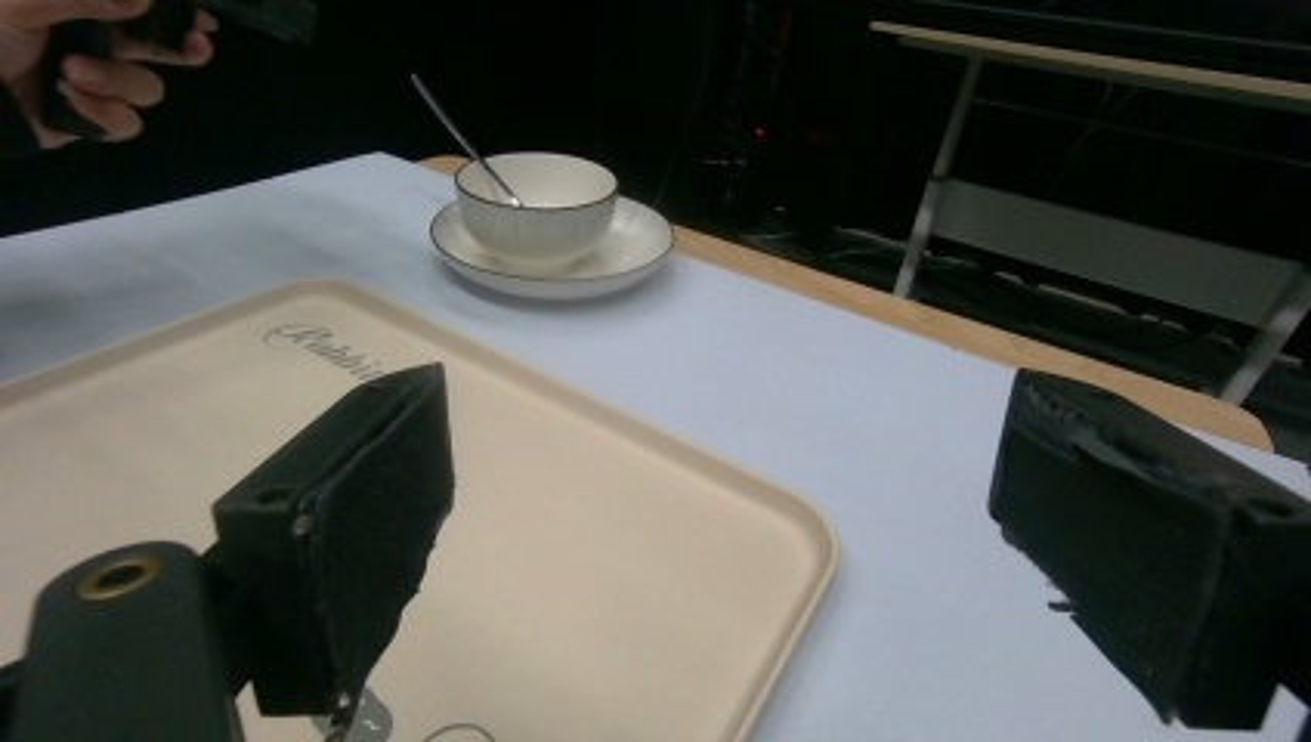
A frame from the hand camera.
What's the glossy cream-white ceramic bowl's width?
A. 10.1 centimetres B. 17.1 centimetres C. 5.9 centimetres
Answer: A
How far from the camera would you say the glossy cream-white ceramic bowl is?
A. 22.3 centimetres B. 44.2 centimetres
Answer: B
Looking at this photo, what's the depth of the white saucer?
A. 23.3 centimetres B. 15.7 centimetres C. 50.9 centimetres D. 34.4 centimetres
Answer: C
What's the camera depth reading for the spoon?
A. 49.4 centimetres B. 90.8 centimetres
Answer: A
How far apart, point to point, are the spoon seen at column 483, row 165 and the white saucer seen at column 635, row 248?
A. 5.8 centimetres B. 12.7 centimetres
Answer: B
